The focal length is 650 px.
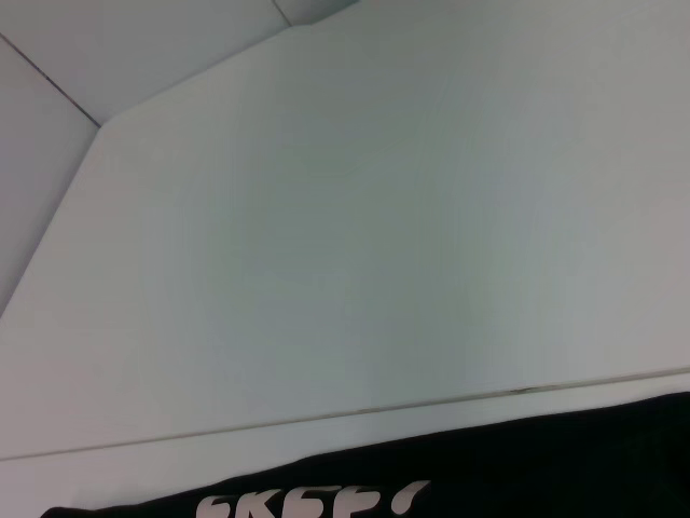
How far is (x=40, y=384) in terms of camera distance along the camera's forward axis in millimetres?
712

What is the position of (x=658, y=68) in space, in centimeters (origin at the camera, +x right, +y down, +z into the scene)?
(22.4, -14.1, 48.2)

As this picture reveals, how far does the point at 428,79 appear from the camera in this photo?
63.7 cm

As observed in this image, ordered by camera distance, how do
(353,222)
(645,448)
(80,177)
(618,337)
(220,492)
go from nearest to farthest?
(645,448) < (618,337) < (220,492) < (353,222) < (80,177)

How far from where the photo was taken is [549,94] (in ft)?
1.74

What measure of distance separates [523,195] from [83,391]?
465mm

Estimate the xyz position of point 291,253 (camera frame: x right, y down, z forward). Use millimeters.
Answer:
(-55, -7, 596)

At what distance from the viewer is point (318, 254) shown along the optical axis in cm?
57.3

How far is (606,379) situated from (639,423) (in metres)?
0.04

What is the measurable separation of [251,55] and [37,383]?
500 mm

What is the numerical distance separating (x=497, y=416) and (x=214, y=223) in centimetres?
41.2

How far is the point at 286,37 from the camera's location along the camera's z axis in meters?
0.88

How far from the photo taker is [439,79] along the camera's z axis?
2.057 feet

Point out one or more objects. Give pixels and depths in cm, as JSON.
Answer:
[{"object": "shirt", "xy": [519, 458], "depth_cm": 36.1}]

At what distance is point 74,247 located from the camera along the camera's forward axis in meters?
0.87

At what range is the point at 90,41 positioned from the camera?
949mm

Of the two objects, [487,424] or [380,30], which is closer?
[487,424]

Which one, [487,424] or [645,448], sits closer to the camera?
[645,448]
